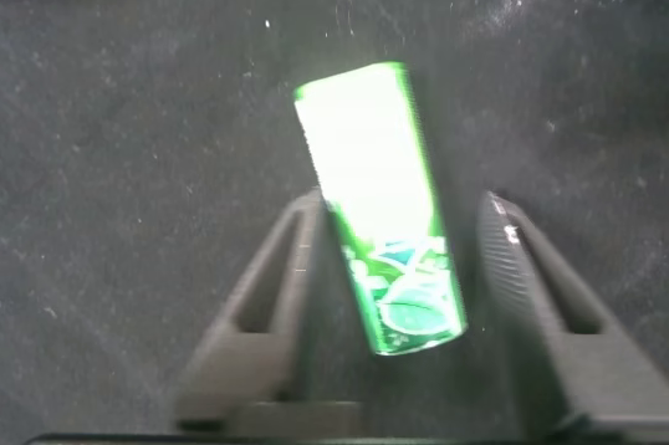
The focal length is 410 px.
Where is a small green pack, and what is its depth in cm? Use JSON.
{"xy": [378, 201], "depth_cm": 10.7}
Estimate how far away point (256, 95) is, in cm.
11.7
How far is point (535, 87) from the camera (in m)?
0.120
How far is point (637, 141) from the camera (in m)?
0.124
